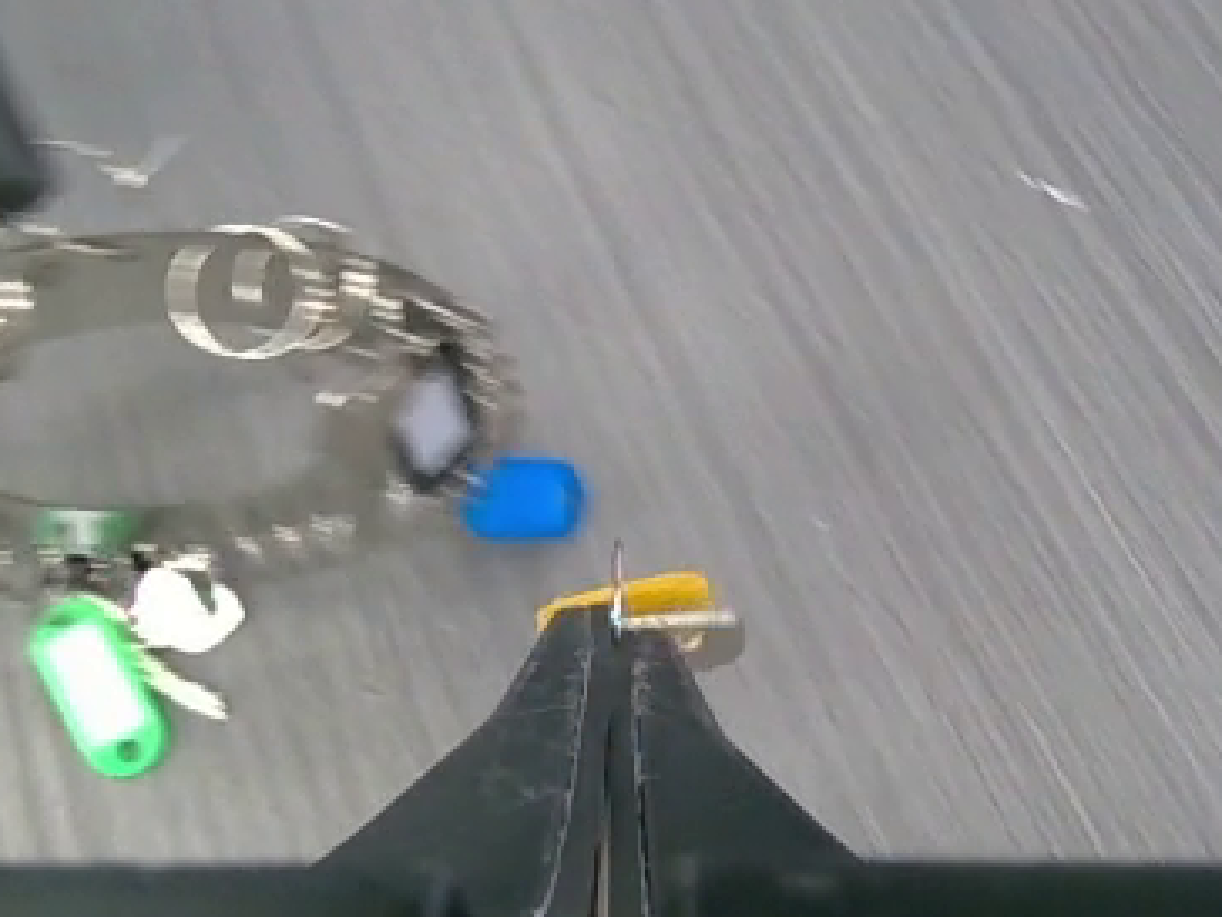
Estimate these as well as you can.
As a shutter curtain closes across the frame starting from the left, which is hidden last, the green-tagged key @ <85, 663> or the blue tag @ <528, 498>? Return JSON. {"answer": "the blue tag"}
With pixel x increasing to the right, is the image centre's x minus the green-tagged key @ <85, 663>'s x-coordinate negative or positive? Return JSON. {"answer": "positive"}
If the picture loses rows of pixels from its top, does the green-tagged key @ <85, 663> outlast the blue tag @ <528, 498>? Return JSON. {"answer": "yes"}
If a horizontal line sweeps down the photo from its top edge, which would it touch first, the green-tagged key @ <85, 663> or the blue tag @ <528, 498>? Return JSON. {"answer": "the blue tag"}
